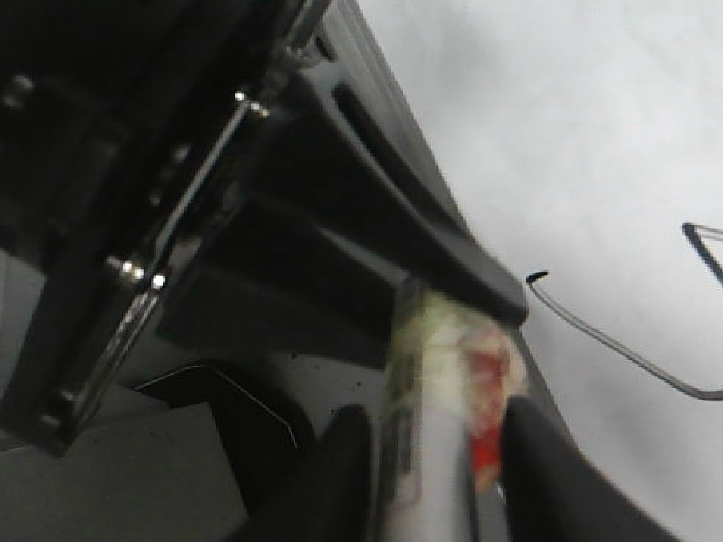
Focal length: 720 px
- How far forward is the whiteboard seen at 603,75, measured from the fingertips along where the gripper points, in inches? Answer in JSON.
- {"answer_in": 5.4}
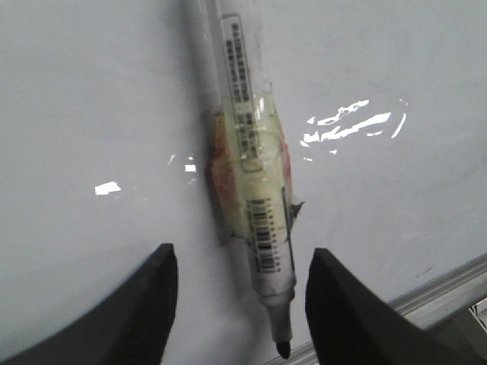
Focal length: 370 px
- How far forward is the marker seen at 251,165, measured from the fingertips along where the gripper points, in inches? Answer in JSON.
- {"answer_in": 0.4}
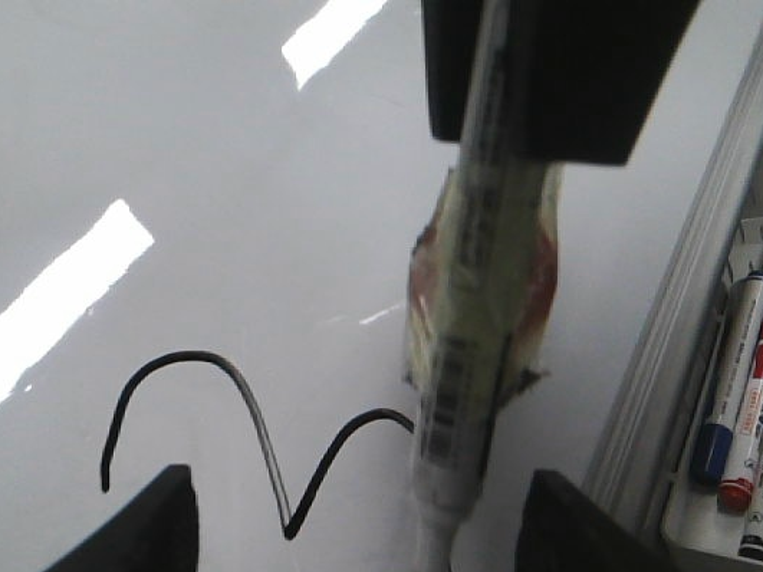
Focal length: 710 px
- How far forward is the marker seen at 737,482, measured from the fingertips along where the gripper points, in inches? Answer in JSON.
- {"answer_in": 8.8}
